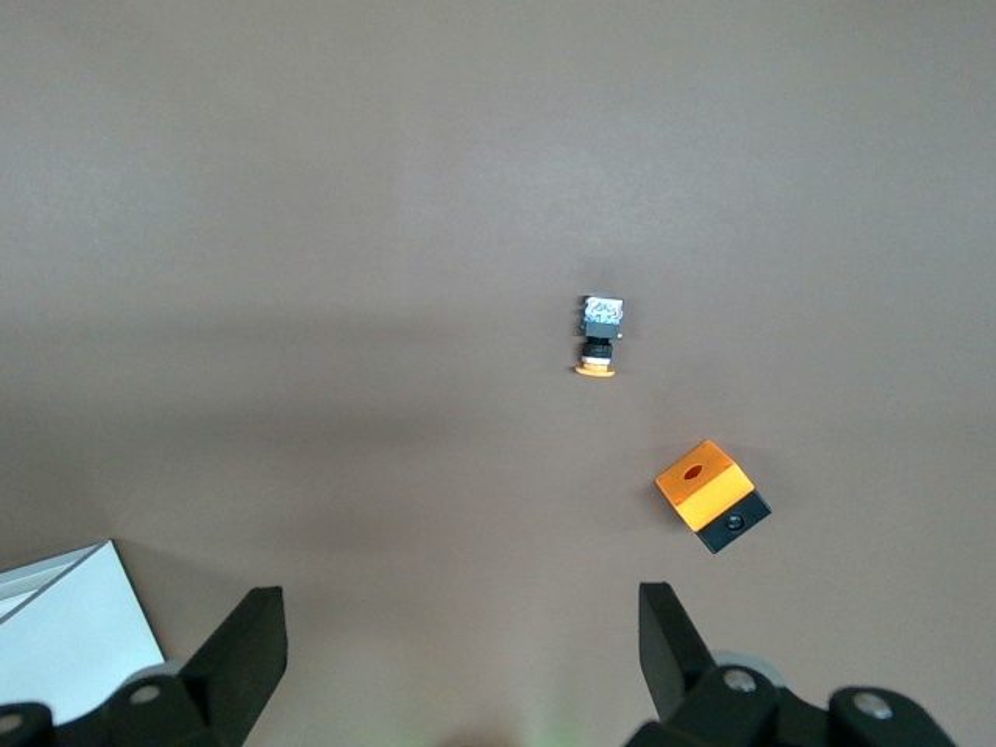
Could you work out how far sideways the hand needs to shift to line up with the yellow-orange-capped button at (598, 336) (centimeters)? Answer: 10.8 centimeters to the right
Please report the distance between the lens and the yellow-orange-capped button at (598, 336). (Unit: centimeters) Answer: 58.2 centimeters
